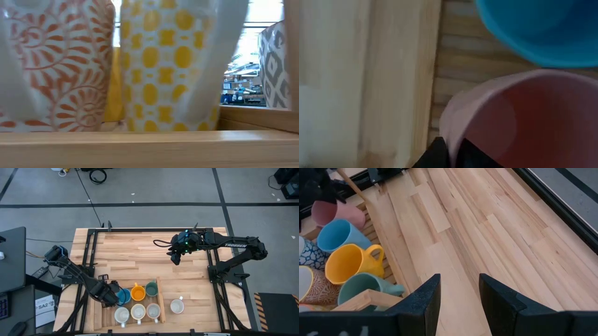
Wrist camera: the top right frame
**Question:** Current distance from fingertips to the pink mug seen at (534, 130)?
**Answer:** 7.9 cm.

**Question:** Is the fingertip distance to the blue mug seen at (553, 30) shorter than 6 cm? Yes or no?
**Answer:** No.

